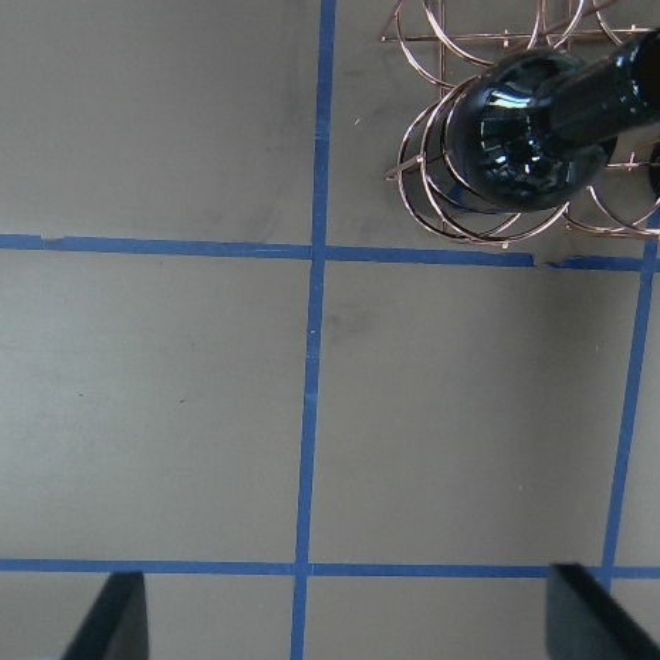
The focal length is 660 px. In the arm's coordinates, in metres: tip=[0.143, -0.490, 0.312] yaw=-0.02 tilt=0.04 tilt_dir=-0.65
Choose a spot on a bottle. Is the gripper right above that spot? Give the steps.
Bottle: pixel (527, 138)
Where the gripper would land: (295, 370)
Error right in the picture ~ 0.091 m
Error up in the picture ~ 0.129 m
Picture right, in the arm's axes = (cos(yaw), sin(yaw)) = (cos(-0.02), sin(-0.02)) = (1.000, -0.020)
Picture up, in the arm's axes = (-sin(yaw), cos(yaw)) = (0.020, 1.000)
Move = error right * picture right + error up * picture up = 0.091 * (1.000, -0.020) + 0.129 * (0.020, 1.000) = (0.094, 0.127) m
Target = tip + move = (0.143, -0.490) + (0.094, 0.127) = (0.237, -0.363) m
Distance to move = sqrt(0.094**2 + 0.127**2) = 0.158 m
Lined up (within 0.02 m)? 0.158 >= 0.02, so no
